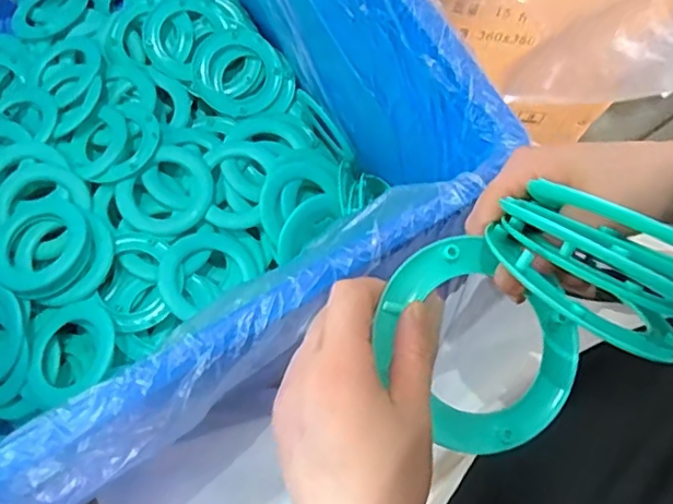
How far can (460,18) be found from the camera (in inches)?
31.20

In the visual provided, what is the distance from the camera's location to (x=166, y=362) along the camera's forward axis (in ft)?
1.266

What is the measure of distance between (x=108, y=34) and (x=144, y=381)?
1.860 feet

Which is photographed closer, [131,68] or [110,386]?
[110,386]

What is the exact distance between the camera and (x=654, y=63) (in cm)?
52.8

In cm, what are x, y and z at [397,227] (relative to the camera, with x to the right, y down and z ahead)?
(3.9, -1.6, 41.6)

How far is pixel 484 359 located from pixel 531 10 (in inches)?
18.70

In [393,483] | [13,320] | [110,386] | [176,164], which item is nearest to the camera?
[393,483]

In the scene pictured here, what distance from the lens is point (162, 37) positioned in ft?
2.610

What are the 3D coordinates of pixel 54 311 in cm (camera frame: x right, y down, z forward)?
(-29.5, 6.2, 67.4)

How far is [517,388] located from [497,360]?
2.8 cm

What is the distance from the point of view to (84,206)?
0.707 m

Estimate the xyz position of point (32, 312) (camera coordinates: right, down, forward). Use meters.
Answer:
(-0.318, 0.063, 0.675)

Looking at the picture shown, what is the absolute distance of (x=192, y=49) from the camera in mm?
787

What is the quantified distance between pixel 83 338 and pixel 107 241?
0.106 m

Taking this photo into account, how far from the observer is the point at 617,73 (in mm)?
546

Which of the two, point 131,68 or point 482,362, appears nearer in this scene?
point 482,362

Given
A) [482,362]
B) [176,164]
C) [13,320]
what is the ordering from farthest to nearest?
[176,164] → [13,320] → [482,362]

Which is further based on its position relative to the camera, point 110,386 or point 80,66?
point 80,66

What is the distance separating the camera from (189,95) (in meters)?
0.793

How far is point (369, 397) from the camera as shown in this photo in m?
0.283

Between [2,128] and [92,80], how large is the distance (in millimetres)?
115

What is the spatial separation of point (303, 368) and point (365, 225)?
144 mm
